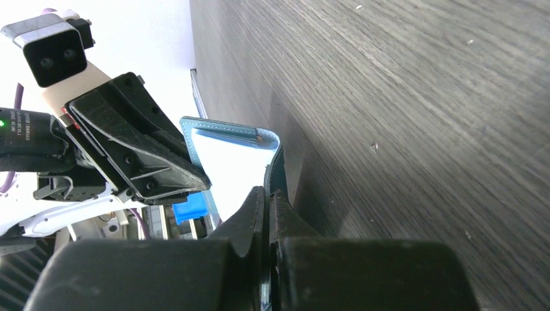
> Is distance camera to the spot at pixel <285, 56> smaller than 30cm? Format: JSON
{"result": true}
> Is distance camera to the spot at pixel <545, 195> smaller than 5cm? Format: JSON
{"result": false}
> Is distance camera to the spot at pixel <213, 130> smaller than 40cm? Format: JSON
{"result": true}
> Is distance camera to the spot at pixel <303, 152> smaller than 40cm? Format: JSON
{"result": true}
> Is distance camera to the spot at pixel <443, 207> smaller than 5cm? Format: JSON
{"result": false}
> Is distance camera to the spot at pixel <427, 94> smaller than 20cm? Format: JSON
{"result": true}
